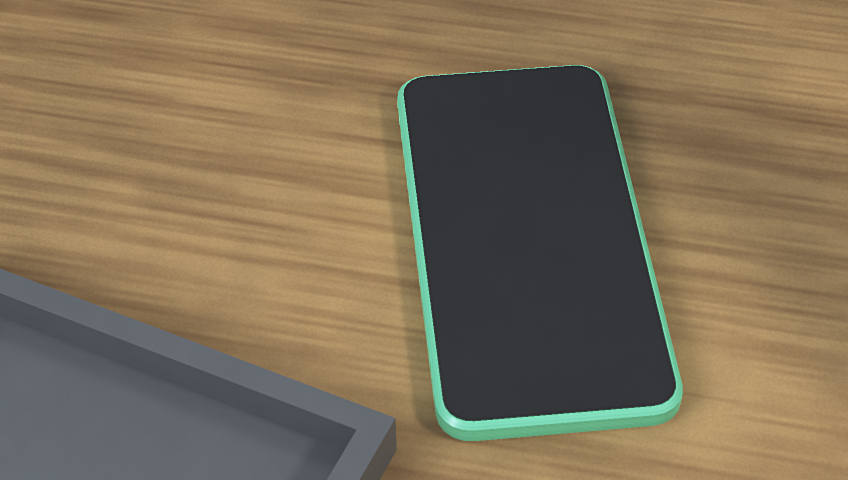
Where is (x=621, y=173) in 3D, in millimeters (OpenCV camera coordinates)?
(61, -21, 506)

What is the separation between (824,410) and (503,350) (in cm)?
9.1

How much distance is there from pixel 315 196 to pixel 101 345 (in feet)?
0.285

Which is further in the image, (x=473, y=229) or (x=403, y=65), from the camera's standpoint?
(x=403, y=65)

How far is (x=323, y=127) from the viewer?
532mm

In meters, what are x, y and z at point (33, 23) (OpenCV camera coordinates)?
(-0.135, -0.075, 0.568)

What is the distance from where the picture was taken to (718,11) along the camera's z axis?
56.9 centimetres

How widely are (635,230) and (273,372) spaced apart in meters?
0.119

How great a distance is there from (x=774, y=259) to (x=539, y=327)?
80 mm

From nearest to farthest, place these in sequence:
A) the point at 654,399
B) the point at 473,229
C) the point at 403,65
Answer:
1. the point at 654,399
2. the point at 473,229
3. the point at 403,65

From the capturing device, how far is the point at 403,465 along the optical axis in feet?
1.459

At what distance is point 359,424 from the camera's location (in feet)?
1.428

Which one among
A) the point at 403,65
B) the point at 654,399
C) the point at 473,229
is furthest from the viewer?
the point at 403,65

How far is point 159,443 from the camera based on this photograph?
446 mm

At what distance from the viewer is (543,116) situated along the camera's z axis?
0.523m

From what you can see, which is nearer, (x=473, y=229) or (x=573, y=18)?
(x=473, y=229)

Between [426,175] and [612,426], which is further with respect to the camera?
[426,175]

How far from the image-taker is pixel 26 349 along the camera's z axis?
18.45 inches

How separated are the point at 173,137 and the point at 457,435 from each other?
15.0 cm

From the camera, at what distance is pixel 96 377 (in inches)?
18.17

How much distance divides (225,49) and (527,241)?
13.8 cm

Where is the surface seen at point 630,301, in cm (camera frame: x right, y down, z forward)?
(5.9, 1.8, 47.2)

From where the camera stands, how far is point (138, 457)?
443 millimetres
